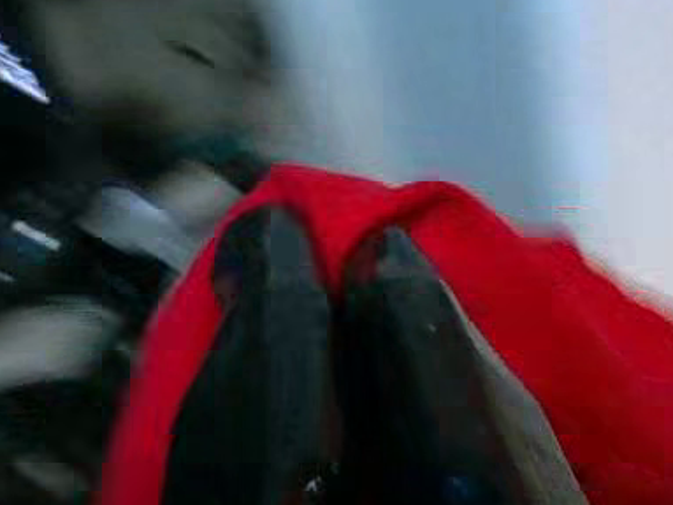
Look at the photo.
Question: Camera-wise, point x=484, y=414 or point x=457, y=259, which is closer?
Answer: Point x=484, y=414

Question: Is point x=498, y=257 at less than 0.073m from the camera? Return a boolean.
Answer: False

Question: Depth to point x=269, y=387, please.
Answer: 0.063m

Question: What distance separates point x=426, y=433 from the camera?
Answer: 0.063m

